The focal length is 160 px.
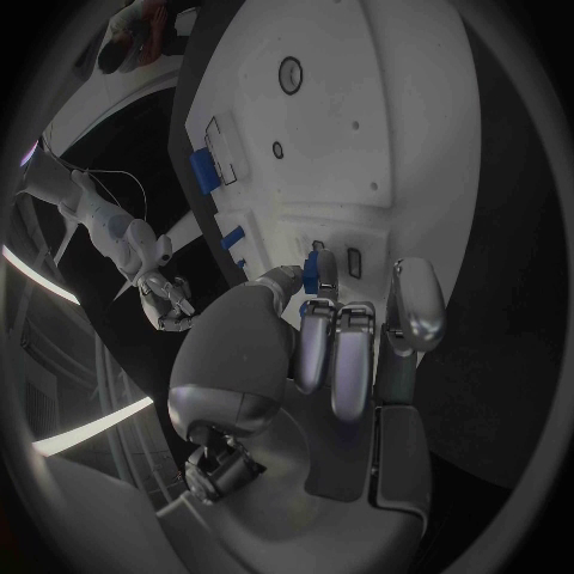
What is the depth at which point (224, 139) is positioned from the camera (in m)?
0.135

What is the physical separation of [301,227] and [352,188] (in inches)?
2.40

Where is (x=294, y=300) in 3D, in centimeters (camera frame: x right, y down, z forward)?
(0.9, 1.6, 25.6)

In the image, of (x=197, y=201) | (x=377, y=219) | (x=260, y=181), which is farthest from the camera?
(x=197, y=201)

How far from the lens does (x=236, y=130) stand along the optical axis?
0.452 ft

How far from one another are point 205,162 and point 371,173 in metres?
0.231

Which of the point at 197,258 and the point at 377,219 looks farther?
the point at 197,258

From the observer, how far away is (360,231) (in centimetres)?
10.1

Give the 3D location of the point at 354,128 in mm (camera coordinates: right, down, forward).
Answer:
(36, -69, 67)

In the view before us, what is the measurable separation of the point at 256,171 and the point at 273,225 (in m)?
0.055

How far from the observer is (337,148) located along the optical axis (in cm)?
8.0

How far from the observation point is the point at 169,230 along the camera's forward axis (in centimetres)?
101.4

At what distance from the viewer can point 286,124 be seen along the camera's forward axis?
94mm

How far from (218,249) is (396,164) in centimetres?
52.2

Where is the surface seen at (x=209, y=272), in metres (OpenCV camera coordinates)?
(-0.622, -0.100, 1.180)

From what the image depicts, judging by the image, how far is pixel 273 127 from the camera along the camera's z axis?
102 millimetres

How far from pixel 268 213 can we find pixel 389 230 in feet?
0.447

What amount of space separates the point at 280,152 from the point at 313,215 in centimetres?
5.2

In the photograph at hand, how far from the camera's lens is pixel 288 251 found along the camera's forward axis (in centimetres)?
18.2

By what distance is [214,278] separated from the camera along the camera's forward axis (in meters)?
1.205

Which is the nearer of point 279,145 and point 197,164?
point 279,145

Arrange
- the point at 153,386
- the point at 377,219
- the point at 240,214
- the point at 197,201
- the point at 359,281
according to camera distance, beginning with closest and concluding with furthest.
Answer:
the point at 377,219, the point at 359,281, the point at 240,214, the point at 197,201, the point at 153,386

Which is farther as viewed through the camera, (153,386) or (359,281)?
(153,386)
